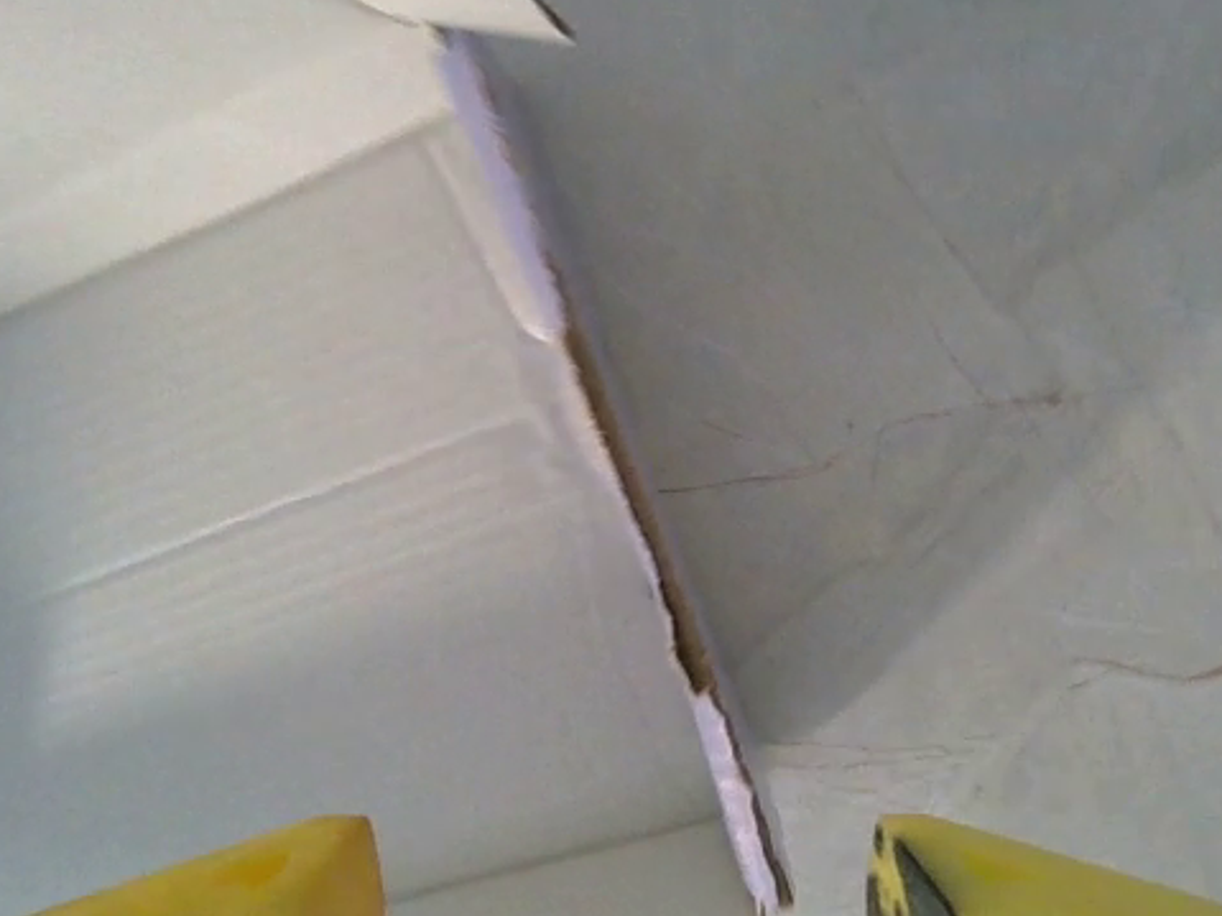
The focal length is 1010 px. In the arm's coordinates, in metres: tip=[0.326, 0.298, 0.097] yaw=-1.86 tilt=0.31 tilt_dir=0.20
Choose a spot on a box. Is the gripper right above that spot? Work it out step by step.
Box: at (228, 519)
Where the gripper would land: (688, 605)
Error right in the image ≈ -0.085 m
Error up in the image ≈ 0.013 m
Image right, in the arm's axes = (cos(yaw), sin(yaw)) = (cos(-1.86), sin(-1.86)) = (-0.285, -0.958)
Image up, in the arm's axes = (-sin(yaw), cos(yaw)) = (0.958, -0.285)
Move = error right × image right + error up × image up = -0.085 × (-0.285, -0.958) + 0.013 × (0.958, -0.285) = (0.037, 0.078) m
New position = tip + move = (0.326, 0.298) + (0.037, 0.078) = (0.363, 0.376) m
Length of the move = √(0.037² + 0.078²) = 0.086 m
Lined up (within 0.02 m)? 0.086 ≥ 0.02, so no
